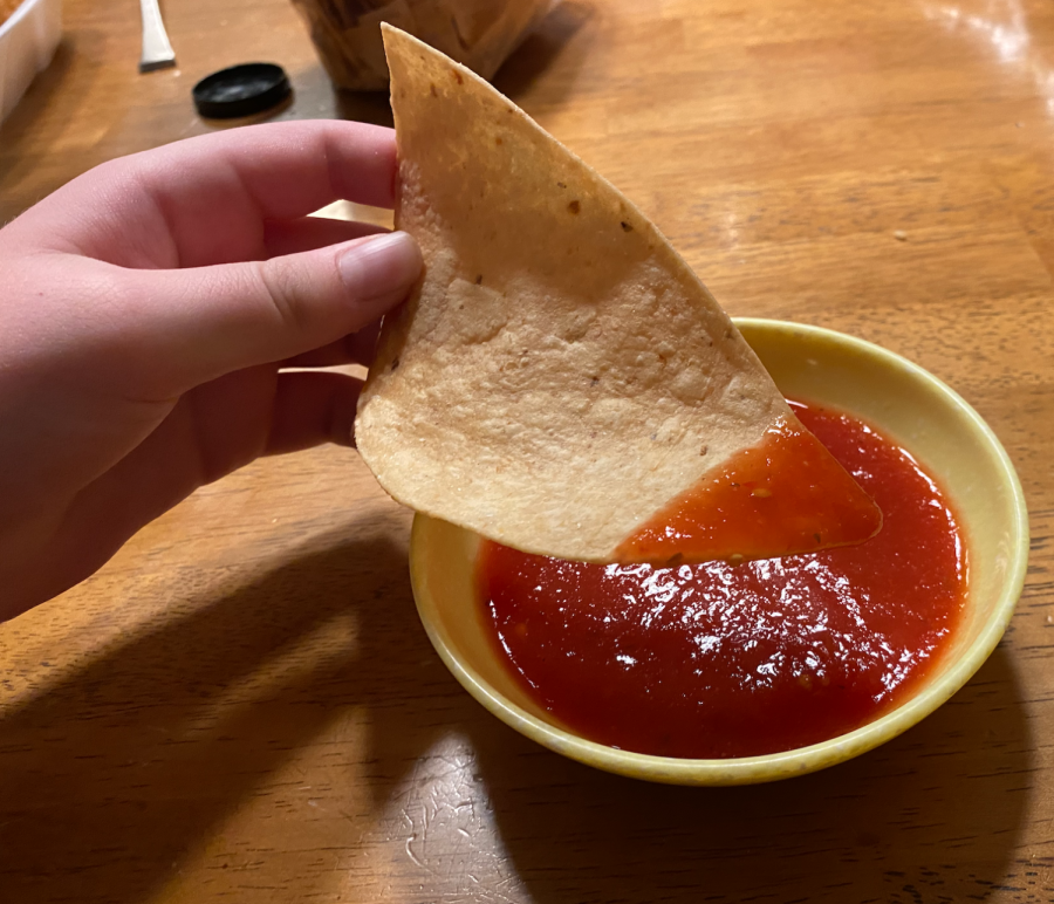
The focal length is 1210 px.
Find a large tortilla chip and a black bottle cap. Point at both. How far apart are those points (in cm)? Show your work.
Large tortilla chip: pixel (553, 346), depth: about 25.6 cm
Black bottle cap: pixel (241, 90), depth: about 51.1 cm
Offset across the image: about 18.1 cm
Depth offset = 51.1 - 25.6 = 25.5 cm
Straight-line distance = sqrt(offset across the image^2 + depth offset^2) = sqrt(18.1^2 + 25.5^2) = 31.3 cm
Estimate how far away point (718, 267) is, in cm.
37.9
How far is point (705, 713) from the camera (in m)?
0.26
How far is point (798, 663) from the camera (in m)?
0.26
